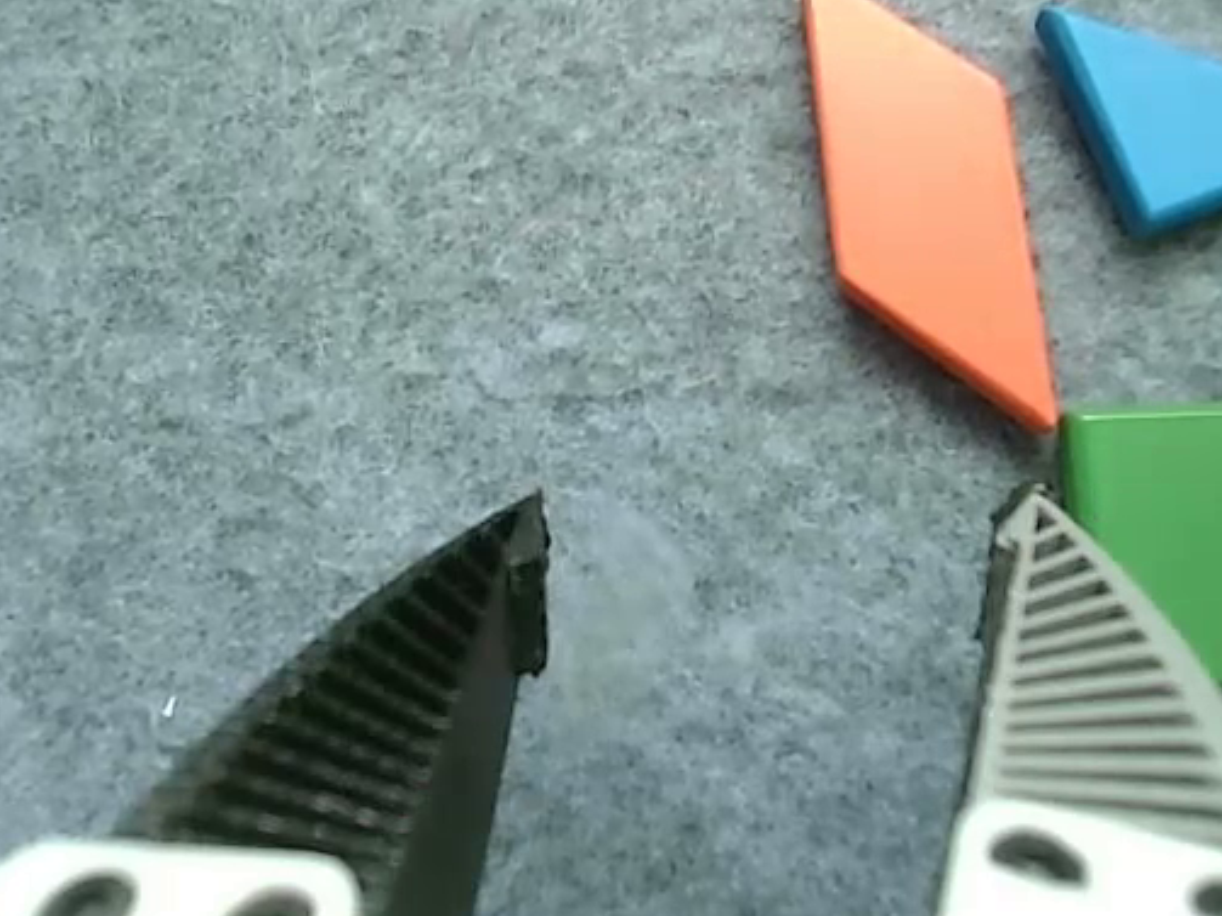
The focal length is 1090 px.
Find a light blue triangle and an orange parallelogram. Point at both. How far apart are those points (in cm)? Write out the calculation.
Light blue triangle: at (1194, 134), depth: about 14.3 cm
Orange parallelogram: at (929, 232), depth: about 14.6 cm
Difference across the image: about 3.6 cm
Depth difference = 14.6 - 14.3 = 0.3 cm
Total distance = sqrt(difference across the image^2 + depth difference^2) = sqrt(3.6^2 + 0.3^2) = 3.6 cm
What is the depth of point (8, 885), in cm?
7.0
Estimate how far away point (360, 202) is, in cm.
17.3
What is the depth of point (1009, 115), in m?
0.157
